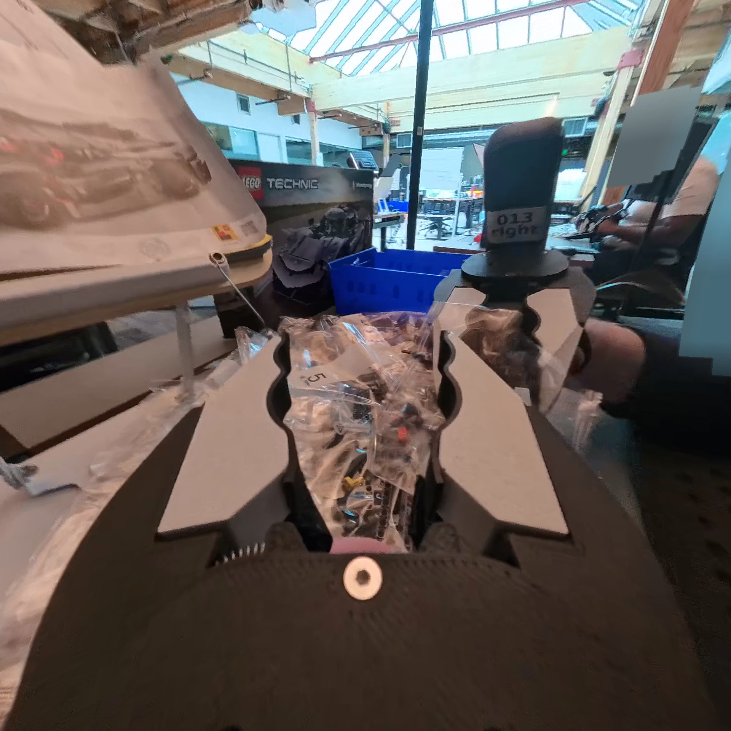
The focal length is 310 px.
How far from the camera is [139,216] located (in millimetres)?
228

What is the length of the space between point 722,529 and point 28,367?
58.66 inches

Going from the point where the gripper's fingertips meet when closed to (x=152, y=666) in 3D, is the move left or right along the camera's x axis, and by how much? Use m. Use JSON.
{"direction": "left", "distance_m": 0.028}

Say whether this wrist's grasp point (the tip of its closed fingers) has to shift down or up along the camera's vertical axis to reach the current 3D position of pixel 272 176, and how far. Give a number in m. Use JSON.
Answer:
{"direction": "up", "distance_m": 0.269}

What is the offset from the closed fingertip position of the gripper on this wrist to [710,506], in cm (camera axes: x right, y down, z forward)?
(25.3, 11.9, 7.4)

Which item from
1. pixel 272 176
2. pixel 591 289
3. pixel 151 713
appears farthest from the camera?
pixel 272 176

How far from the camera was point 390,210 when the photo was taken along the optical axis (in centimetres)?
384.7

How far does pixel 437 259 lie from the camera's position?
0.693 metres

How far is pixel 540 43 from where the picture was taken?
484.9cm

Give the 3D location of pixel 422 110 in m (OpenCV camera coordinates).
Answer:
(0.244, -1.093, 1.315)

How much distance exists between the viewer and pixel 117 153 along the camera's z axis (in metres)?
0.238

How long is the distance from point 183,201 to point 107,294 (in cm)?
10.9

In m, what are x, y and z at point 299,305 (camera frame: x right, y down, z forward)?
(-0.128, -0.115, 0.590)

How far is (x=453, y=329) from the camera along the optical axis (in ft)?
0.603

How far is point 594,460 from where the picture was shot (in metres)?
0.294

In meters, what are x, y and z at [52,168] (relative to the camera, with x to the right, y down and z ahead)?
(-0.207, -0.130, 0.203)

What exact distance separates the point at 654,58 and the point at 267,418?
4.409 meters

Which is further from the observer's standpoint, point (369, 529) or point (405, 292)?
point (405, 292)

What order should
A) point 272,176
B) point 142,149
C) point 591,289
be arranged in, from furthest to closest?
point 272,176 → point 142,149 → point 591,289

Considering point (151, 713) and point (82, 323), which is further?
point (82, 323)

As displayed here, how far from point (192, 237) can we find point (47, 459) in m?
0.254

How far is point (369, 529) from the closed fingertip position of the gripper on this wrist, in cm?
15.2

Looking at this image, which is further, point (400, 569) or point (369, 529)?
point (369, 529)

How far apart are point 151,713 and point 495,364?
0.161 m

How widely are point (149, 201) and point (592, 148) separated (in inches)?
274.18

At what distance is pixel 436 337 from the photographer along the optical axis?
192mm

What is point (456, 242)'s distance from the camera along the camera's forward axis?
1.852 metres
